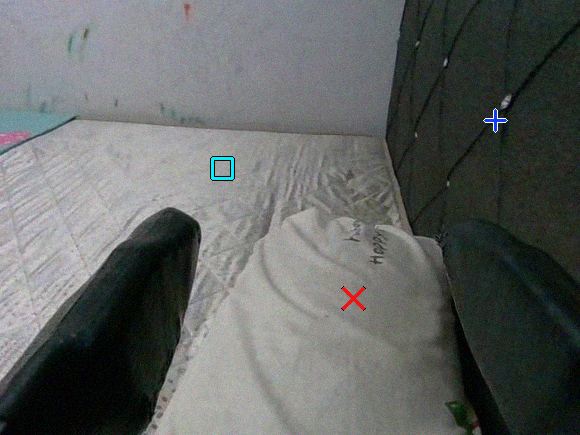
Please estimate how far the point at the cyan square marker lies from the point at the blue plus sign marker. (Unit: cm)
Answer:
Approximately 77.6 cm.
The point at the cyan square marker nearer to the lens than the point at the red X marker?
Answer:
No
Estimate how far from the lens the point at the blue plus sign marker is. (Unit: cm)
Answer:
Looks like 46.8 cm.
